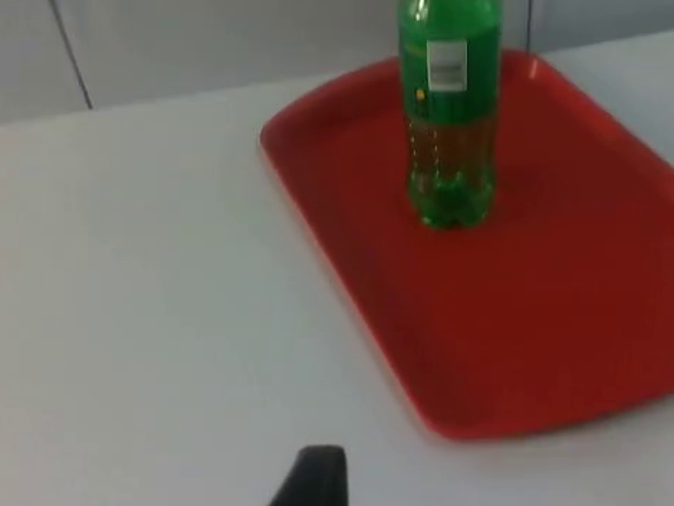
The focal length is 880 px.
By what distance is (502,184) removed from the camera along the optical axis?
25.54 inches

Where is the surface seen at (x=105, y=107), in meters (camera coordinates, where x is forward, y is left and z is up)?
(0.768, 0.198, 0.125)

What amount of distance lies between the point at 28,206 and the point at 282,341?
0.25 metres

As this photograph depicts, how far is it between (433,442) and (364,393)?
5.2 centimetres

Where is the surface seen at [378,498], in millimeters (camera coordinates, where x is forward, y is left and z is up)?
(462, -22, -129)

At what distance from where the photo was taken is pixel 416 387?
1.654 ft

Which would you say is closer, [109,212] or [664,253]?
[664,253]

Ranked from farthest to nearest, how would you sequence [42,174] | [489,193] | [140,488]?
[42,174], [489,193], [140,488]

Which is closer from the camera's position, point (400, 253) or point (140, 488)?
point (140, 488)

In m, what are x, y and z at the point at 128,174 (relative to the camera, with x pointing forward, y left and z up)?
(0.697, 0.162, 0.061)

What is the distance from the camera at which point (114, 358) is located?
21.78 inches

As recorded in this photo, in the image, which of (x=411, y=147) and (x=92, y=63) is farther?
(x=92, y=63)

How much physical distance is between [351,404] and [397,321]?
70 mm

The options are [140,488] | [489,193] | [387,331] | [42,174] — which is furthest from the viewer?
[42,174]

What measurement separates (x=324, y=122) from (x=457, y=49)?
0.22 metres

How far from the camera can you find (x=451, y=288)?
1.878 feet

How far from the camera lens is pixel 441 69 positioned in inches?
20.60

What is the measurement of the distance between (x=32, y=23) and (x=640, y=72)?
500 millimetres

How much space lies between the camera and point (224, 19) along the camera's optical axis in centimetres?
73.3

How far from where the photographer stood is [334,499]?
0.10 m

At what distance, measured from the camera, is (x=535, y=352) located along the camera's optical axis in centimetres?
52.6

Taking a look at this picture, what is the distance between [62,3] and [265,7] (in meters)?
0.16

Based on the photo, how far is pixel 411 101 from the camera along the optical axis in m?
0.56
